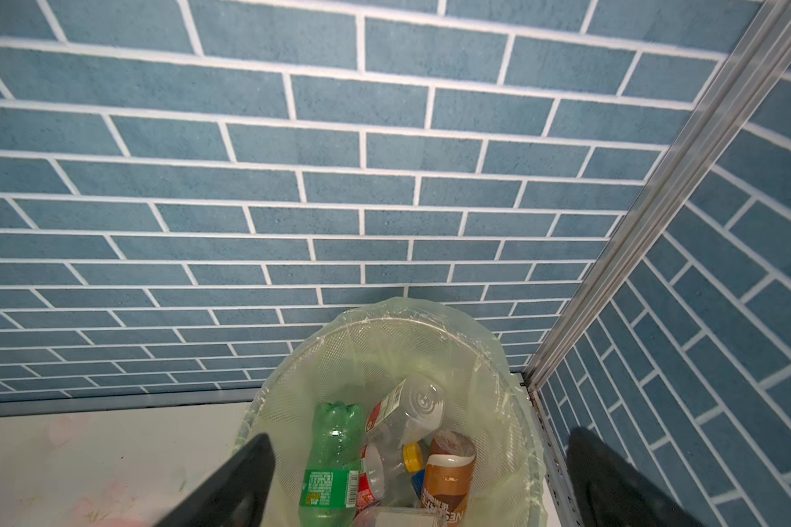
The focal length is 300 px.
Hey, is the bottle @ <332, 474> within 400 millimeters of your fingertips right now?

yes

